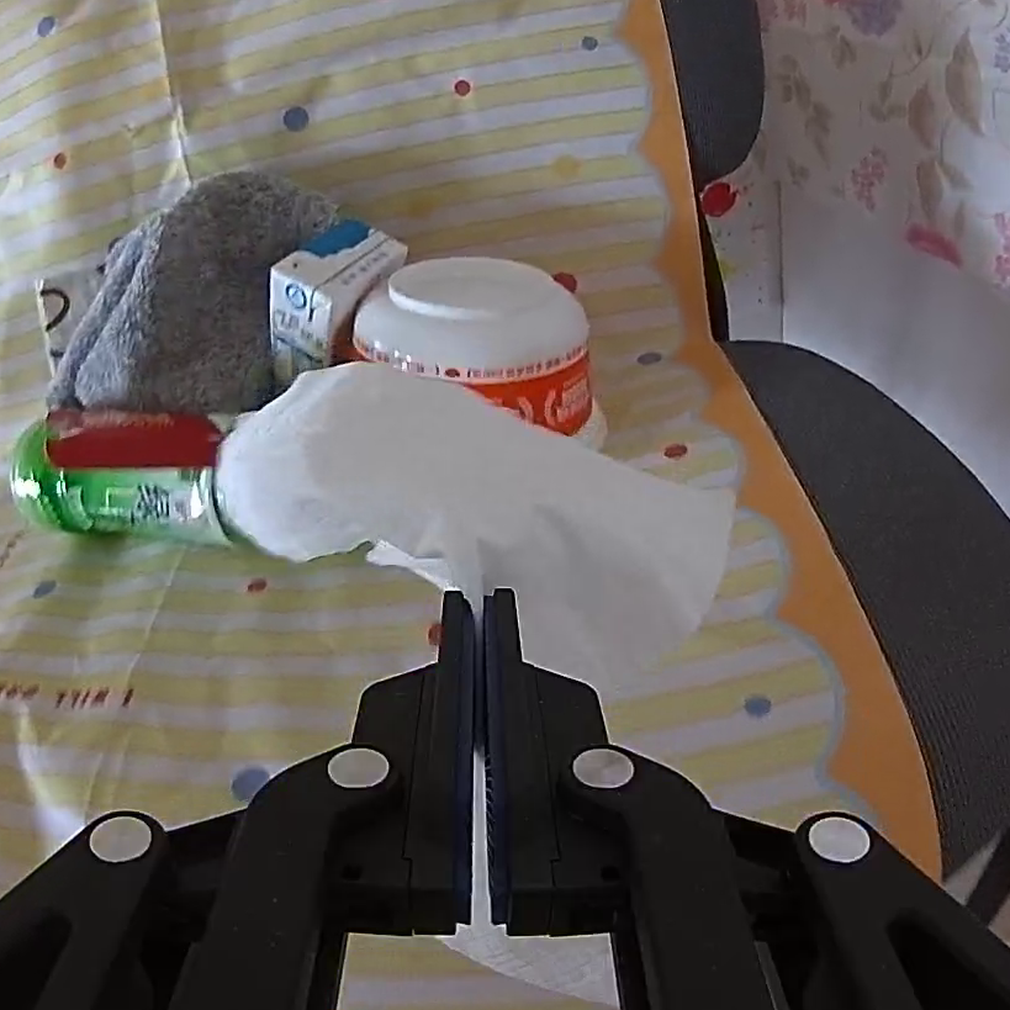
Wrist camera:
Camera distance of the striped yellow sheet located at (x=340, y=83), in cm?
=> 41.4 centimetres
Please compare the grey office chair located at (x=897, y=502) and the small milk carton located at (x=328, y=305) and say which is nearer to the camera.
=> The grey office chair
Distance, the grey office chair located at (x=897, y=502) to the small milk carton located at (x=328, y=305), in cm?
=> 27.5 centimetres
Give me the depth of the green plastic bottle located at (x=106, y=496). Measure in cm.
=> 34.9 centimetres
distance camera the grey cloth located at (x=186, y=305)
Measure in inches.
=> 15.2 inches
